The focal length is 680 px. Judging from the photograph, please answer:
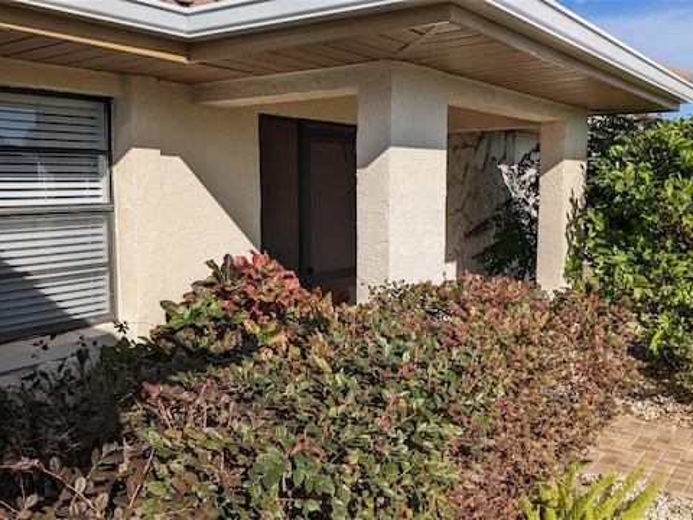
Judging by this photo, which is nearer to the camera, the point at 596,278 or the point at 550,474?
the point at 550,474

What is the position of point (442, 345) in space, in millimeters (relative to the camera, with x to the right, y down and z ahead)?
(493, 442, 3520)

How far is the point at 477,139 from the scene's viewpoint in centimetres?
1088

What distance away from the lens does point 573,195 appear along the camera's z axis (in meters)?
8.12

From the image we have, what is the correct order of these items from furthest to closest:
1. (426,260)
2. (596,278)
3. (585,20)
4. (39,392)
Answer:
(596,278)
(426,260)
(585,20)
(39,392)

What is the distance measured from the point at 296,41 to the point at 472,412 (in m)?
2.42

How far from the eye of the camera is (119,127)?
17.9 feet

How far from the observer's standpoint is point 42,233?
16.8ft

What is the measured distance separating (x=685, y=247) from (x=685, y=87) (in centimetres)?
176

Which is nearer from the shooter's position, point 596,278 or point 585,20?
point 585,20

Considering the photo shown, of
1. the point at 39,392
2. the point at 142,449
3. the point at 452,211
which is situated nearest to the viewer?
the point at 142,449

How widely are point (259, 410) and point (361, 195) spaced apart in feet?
9.01

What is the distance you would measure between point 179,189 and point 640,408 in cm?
471

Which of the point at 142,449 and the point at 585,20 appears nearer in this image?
the point at 142,449

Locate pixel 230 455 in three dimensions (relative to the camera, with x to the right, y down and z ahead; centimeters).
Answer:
(-42, 71, 246)

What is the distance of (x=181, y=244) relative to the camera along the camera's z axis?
19.5 feet

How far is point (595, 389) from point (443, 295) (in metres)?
1.30

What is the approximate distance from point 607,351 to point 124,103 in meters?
4.21

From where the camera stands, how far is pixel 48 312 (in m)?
5.19

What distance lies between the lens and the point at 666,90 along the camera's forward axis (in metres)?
6.91

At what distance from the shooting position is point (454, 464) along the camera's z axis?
308 centimetres

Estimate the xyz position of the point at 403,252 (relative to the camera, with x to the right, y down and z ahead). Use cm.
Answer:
(44, -6, 523)

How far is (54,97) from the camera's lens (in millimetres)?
5094
